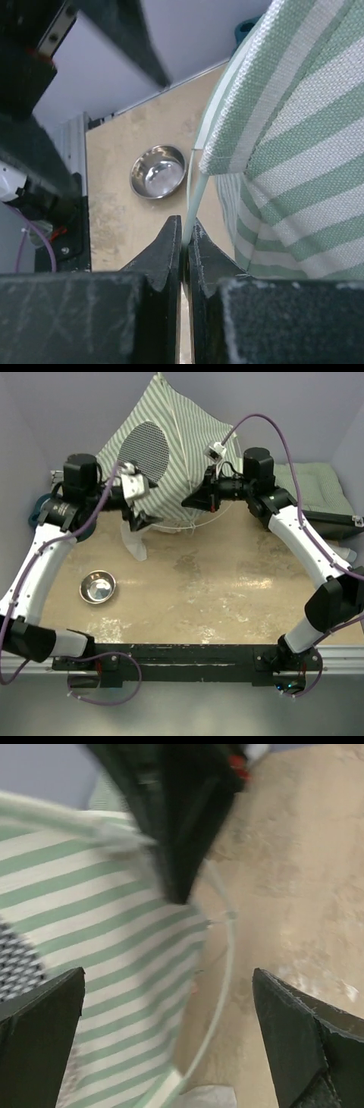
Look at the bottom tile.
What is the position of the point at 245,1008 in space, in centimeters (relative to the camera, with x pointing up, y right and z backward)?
(-13.2, 10.1, -47.0)

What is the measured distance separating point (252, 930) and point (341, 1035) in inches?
18.05

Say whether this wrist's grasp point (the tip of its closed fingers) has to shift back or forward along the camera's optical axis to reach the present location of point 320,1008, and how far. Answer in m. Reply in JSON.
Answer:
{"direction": "back", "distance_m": 0.053}

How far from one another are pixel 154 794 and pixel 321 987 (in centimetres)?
39.8

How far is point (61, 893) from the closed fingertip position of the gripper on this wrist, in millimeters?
87

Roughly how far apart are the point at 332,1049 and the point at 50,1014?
0.097 metres

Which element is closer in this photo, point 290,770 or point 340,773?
point 340,773

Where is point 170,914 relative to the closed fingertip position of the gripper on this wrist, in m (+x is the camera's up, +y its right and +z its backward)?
(0.034, -0.002, -0.077)

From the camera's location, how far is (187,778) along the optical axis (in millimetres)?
169

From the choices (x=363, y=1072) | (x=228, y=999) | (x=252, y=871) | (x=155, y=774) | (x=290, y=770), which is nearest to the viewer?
(x=363, y=1072)

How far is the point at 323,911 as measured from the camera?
492 mm

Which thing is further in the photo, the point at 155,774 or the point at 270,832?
the point at 270,832

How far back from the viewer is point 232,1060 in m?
0.444

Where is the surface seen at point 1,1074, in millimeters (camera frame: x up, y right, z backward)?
(-42, -51, -83)

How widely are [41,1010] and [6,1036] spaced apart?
0.067 feet

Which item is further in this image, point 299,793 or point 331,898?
point 299,793

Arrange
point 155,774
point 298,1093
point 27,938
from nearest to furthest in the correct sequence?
point 298,1093 < point 155,774 < point 27,938

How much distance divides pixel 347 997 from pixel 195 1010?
0.234 meters

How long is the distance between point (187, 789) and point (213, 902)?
1.345 feet

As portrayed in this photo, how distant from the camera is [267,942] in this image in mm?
504

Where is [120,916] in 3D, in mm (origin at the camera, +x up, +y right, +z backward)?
(6, -41, -195)

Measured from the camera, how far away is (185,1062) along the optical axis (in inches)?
18.43

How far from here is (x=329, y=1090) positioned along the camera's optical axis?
0.077 m

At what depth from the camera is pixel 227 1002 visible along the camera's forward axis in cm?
48.5

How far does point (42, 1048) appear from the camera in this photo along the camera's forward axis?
10.6 centimetres

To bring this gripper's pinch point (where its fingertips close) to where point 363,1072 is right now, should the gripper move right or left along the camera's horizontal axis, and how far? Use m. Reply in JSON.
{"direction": "right", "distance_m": 0.046}

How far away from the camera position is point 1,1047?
83 mm
